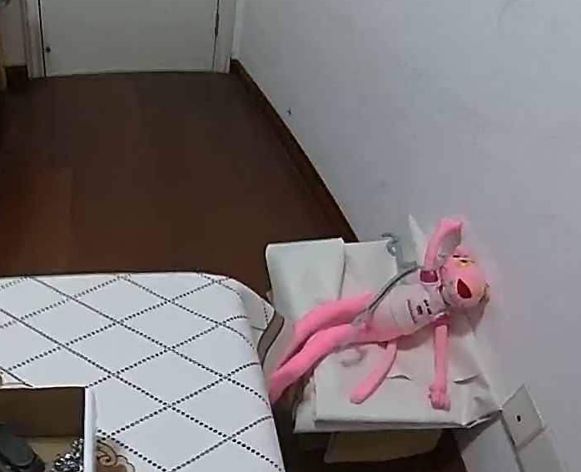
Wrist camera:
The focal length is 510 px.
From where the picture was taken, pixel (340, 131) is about 142.0 centimetres away.
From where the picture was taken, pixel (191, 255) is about 130.2 centimetres away.
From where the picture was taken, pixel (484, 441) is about 83.0 centimetres away.
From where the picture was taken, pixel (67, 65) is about 214.7 centimetres away.
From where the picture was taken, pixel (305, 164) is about 165.4 centimetres away.
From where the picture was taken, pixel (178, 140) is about 177.9 centimetres away.
